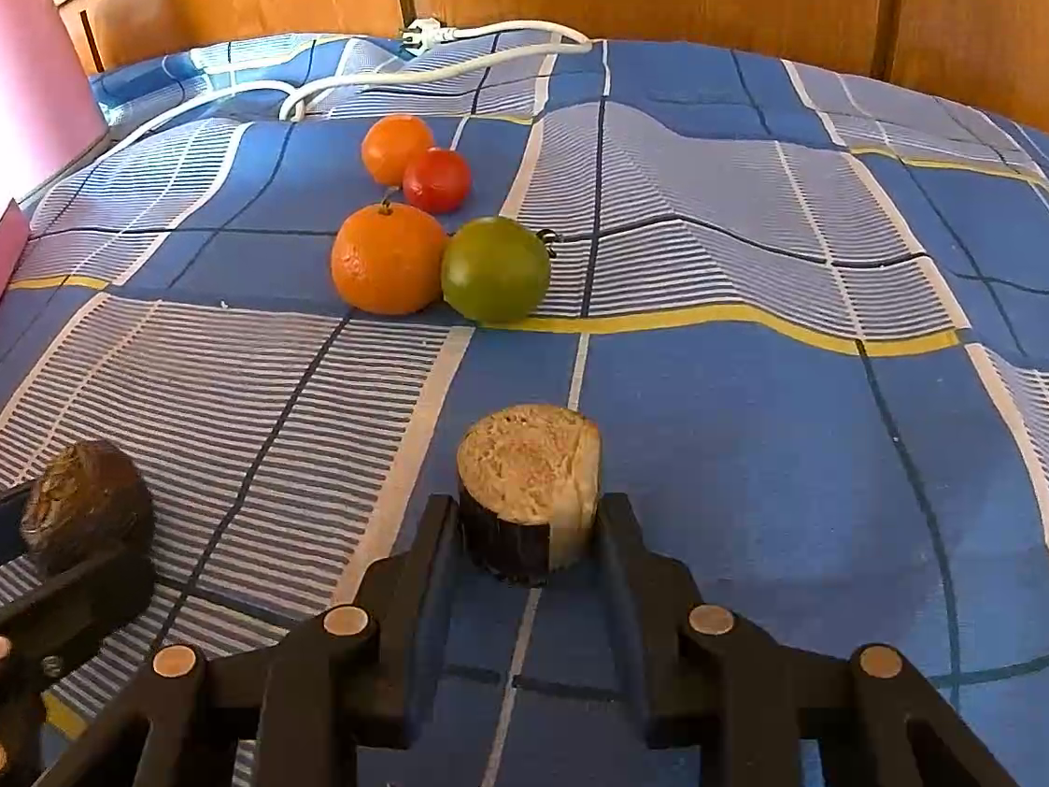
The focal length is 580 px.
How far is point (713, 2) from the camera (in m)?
0.359
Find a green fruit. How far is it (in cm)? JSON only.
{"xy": [493, 277], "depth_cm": 16.6}
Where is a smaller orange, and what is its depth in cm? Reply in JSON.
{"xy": [395, 137], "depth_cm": 23.8}
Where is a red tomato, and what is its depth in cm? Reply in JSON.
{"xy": [436, 179], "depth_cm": 22.3}
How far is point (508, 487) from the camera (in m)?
0.108
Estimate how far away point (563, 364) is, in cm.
16.4
